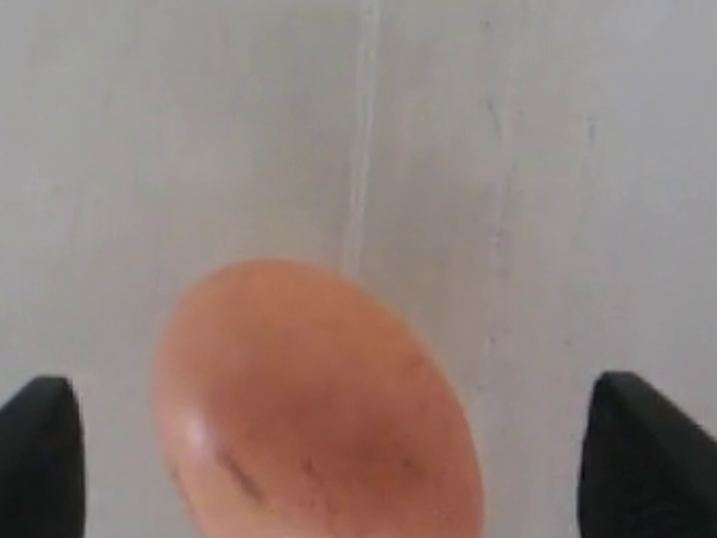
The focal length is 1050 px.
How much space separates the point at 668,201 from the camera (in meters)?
0.187

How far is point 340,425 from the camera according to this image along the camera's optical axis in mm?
145

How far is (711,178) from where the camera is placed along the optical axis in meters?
0.187

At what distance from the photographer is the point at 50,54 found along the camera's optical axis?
174 millimetres

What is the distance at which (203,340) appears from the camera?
0.151 m

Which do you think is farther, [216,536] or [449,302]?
[449,302]

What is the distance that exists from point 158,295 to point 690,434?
0.103 meters

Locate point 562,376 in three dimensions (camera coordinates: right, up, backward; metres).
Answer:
(0.036, -0.019, -0.190)

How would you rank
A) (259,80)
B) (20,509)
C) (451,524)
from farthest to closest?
(259,80)
(451,524)
(20,509)

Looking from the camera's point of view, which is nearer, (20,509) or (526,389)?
(20,509)

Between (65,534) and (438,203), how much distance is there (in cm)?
9.4

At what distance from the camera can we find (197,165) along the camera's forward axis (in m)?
0.179

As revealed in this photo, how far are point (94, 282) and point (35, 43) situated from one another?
0.137ft

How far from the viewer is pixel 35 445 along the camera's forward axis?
0.330 feet

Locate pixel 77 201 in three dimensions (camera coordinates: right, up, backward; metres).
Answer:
(-0.048, 0.011, -0.178)

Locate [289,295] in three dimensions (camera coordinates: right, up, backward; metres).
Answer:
(-0.010, -0.004, -0.153)

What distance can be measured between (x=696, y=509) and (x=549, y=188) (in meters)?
0.099

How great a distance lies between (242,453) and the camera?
0.145m

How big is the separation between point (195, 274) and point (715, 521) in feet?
0.363

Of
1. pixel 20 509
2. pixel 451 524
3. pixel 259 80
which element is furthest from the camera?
pixel 259 80

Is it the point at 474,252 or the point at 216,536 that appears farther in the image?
the point at 474,252

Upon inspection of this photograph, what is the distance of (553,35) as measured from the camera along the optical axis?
181mm

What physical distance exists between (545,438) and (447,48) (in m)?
0.071
